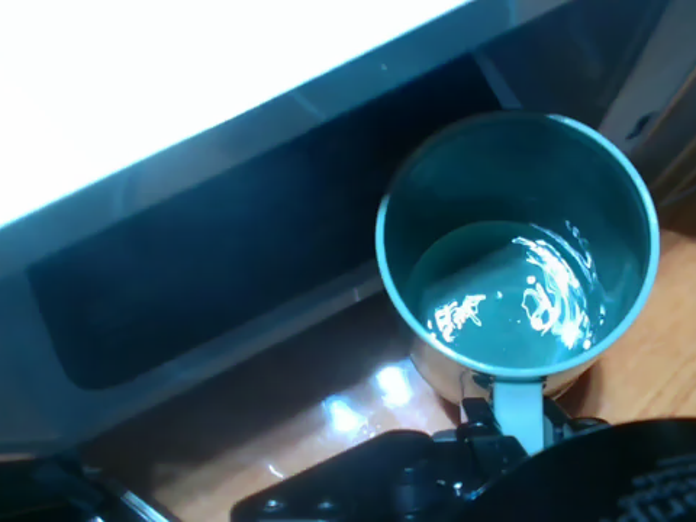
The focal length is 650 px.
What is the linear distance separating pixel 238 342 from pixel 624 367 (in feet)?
0.704

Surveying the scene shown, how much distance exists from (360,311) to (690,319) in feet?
0.624

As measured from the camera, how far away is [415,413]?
36.7 centimetres

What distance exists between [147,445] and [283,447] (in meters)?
0.079

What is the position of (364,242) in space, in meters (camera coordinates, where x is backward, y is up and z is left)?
(-0.351, 0.010, -0.009)

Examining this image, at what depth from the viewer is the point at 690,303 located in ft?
1.201

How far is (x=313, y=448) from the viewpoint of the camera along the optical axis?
1.227 feet

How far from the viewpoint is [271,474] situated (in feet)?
1.226

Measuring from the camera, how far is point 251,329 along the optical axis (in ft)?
1.140

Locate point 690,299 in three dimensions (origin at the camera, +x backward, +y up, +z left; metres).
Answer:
(-0.367, -0.022, -0.198)

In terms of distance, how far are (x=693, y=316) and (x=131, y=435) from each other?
1.084 ft

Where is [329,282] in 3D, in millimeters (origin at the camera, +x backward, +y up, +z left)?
(-347, -11, 9)

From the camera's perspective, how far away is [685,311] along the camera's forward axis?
0.365 m

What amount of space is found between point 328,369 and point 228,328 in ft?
0.224

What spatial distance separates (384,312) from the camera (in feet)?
1.257

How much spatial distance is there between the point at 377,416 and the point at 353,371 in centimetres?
2.9

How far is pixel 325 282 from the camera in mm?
347

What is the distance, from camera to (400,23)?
0.425ft
